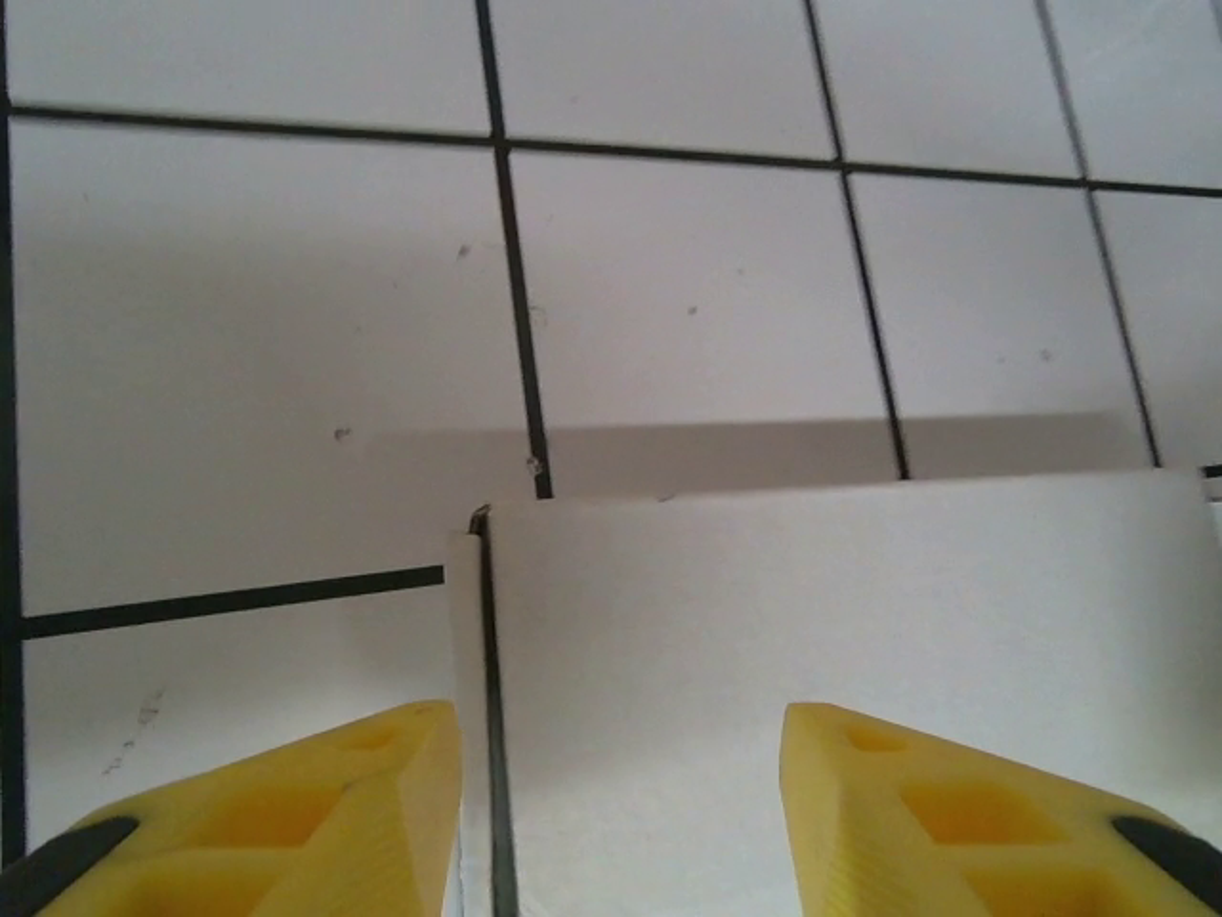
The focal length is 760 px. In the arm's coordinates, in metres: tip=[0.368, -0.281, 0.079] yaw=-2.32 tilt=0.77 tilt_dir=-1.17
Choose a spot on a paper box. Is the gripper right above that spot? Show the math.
Paper box: pixel (860, 612)
Going straight down, the gripper lands at: (528, 708)
Offset right in the picture ≈ 0.070 m
Offset up in the picture ≈ 0.017 m
Picture right, in the arm's axes = (cos(yaw), sin(yaw)) = (cos(-2.32), sin(-2.32)) = (-0.681, -0.732)
Picture up, in the arm's axes = (-sin(yaw), cos(yaw)) = (0.732, -0.681)
Move = offset right * picture right + offset up * picture up = 0.070 * (-0.681, -0.732) + 0.017 * (0.732, -0.681) = (-0.035, -0.063) m
New position = tip + move = (0.368, -0.281) + (-0.035, -0.063) = (0.333, -0.344) m
Distance to move = sqrt((-0.035)^2 + (-0.063)^2) = 0.072 m
Lined up (within 0.02 m)? 0.072 >= 0.02, so no
